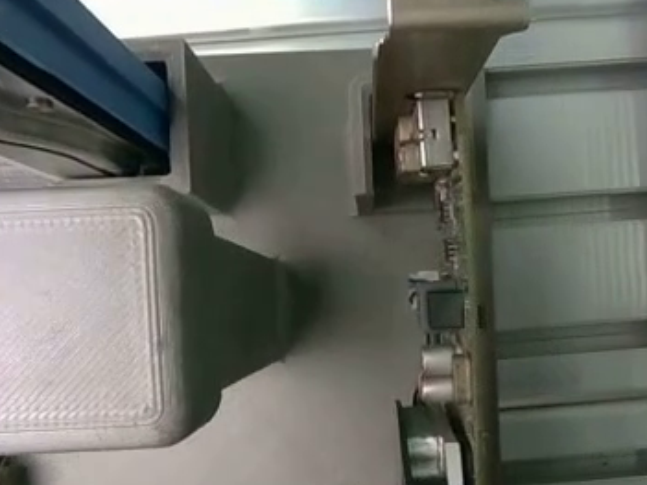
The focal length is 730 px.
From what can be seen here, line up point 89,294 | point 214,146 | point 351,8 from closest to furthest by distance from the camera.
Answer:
point 89,294, point 214,146, point 351,8

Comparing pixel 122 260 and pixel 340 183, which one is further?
pixel 340 183

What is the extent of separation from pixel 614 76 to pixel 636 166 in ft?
0.093

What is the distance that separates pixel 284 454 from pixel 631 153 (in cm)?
13.9

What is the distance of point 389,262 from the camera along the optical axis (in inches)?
8.47

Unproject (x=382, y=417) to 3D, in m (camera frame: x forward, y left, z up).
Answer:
(0.212, -0.018, -0.052)

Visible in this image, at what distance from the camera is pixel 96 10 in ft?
0.774

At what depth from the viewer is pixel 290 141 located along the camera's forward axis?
22.1 centimetres

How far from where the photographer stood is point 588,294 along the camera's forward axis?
8.42 inches

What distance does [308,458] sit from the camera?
0.700 ft

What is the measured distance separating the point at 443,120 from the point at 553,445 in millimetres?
123

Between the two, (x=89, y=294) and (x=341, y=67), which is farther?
(x=341, y=67)

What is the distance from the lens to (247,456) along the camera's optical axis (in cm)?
21.5

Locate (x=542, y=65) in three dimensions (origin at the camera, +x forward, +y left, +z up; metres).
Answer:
(0.220, -0.067, 0.054)

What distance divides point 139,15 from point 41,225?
0.171m

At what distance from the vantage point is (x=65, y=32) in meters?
0.130

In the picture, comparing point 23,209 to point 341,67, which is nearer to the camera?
point 23,209

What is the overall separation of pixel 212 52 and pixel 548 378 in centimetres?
14.3

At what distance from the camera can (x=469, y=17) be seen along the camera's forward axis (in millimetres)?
98

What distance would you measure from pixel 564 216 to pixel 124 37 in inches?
5.70

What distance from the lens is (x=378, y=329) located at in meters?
0.214

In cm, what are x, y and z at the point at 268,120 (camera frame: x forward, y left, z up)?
(22.2, 1.6, 3.6)

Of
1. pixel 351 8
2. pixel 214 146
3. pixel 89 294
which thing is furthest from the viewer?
pixel 351 8
